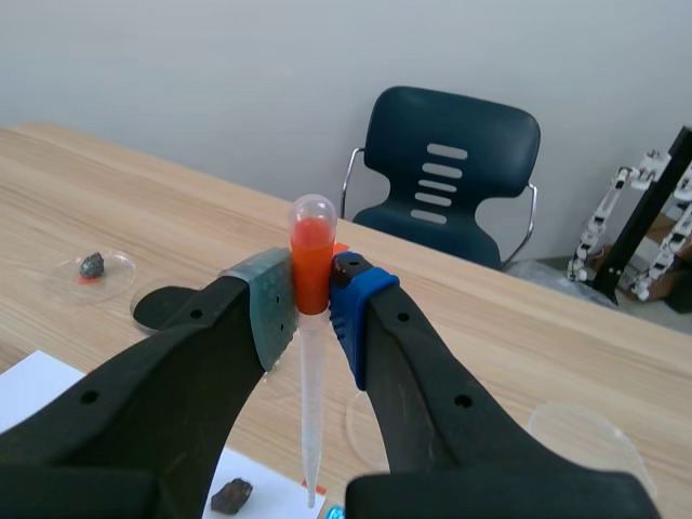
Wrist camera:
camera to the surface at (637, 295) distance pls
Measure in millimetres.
1865 millimetres
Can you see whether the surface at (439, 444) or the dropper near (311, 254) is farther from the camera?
the dropper near (311, 254)
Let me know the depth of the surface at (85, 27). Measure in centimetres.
92.9 centimetres
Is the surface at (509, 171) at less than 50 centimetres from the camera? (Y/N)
N
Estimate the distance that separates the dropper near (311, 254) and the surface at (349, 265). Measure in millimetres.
10 millimetres
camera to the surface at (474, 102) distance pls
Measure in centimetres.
110.1 centimetres
